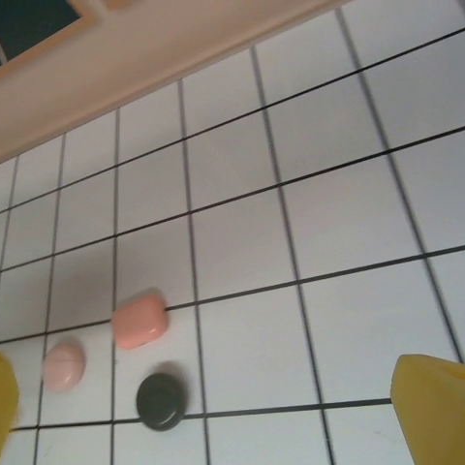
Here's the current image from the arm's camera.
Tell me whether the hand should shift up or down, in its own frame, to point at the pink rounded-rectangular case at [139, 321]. down
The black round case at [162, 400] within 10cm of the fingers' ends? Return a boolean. false
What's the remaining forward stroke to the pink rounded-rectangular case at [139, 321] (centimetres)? approx. 22.8cm
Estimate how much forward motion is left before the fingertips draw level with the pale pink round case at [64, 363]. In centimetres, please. approx. 23.4cm
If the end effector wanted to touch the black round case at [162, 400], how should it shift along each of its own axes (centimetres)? left by 3.1cm, down by 20.6cm and forward by 16.8cm
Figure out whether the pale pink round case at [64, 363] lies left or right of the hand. left
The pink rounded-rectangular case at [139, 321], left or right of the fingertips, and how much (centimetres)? left by 5.6cm
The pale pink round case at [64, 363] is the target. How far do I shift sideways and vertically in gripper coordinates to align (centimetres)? left by 14.1cm and down by 23.0cm
